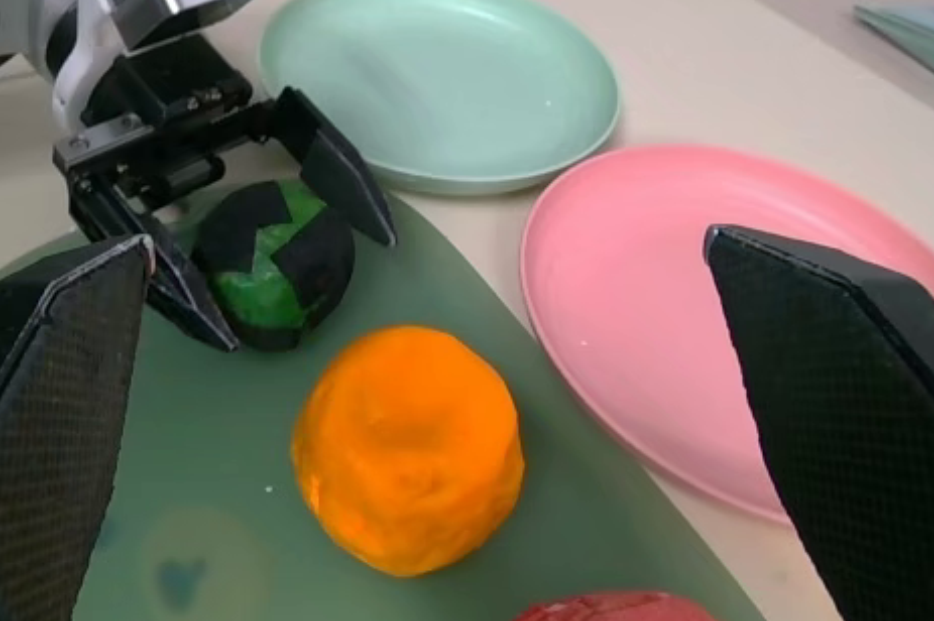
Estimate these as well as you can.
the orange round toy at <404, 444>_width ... 6.7 centimeters
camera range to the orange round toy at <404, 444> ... 22.2 centimeters
